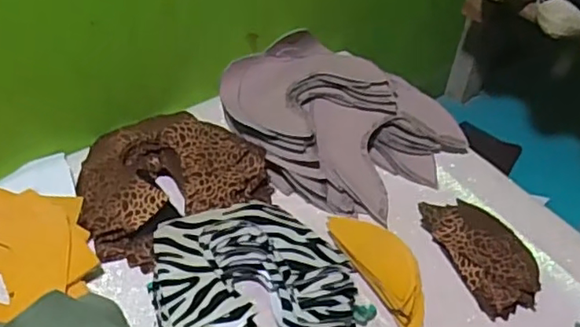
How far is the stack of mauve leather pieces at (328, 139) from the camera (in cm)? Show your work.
Opposite edges: (223, 70), (437, 188)
Actual size ≈ 28.0 cm
Apparent size = √((437 − 223)² + (188 − 70)²) = 244 px
Focal length ≈ 610 px
Depth = focal length × actual size ÷ apparent size = 610 × 28.0 ÷ 244 = 70.0 cm
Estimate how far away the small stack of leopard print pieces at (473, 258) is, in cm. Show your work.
Opposite edges: (421, 202), (506, 320)
Actual size ≈ 14.8 cm
Apparent size = √((506 − 421)² + (320 − 202)²) = 145 px
Depth = focal length × actual size ÷ apparent size = 610 × 14.8 ÷ 145 = 62.3 cm
